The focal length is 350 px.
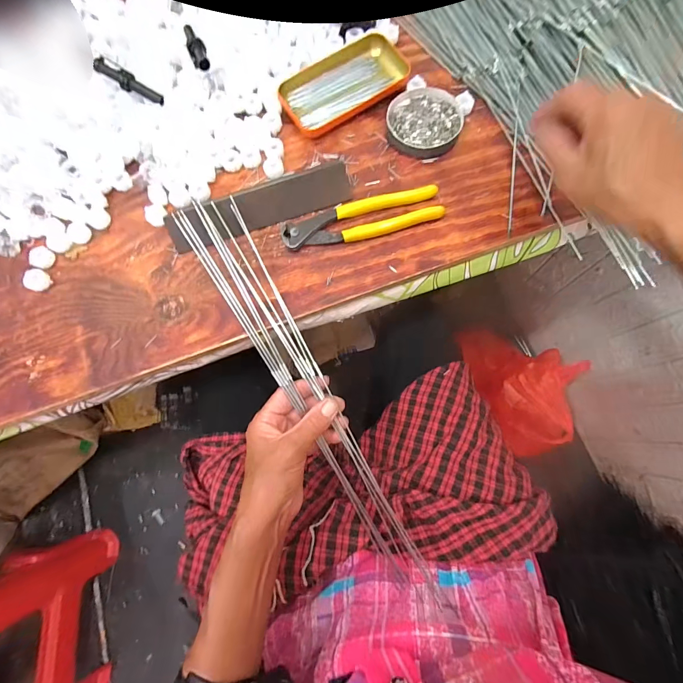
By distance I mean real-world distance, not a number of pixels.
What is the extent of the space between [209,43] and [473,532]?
0.64m

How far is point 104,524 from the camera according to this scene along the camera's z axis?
1008mm

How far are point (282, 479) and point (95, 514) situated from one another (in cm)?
105.8

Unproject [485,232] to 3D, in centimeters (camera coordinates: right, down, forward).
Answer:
(14.8, -11.3, 35.9)

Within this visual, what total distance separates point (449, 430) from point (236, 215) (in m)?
0.35

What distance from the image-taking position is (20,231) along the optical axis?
37.6cm

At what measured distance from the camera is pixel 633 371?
0.75m

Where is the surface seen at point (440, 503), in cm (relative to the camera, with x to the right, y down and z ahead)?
(11.0, 18.0, 38.5)

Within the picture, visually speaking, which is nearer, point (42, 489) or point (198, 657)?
point (198, 657)

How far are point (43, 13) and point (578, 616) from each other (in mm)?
1433

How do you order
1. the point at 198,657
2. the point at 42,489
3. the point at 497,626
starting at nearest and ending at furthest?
the point at 198,657
the point at 497,626
the point at 42,489

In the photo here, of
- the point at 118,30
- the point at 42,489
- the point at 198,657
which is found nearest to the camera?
the point at 198,657

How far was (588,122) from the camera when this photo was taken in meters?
0.25

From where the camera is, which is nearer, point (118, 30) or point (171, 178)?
point (171, 178)

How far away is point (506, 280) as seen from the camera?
3.436ft

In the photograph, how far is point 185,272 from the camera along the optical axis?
366 mm

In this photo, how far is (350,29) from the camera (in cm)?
42.2

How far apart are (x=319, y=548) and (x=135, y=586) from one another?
0.91 m

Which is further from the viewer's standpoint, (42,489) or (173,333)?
(42,489)

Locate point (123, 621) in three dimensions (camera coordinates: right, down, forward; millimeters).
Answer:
(-583, 749, 918)

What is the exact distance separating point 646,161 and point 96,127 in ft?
1.68

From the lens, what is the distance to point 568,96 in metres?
0.27

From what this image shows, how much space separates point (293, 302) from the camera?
350 millimetres
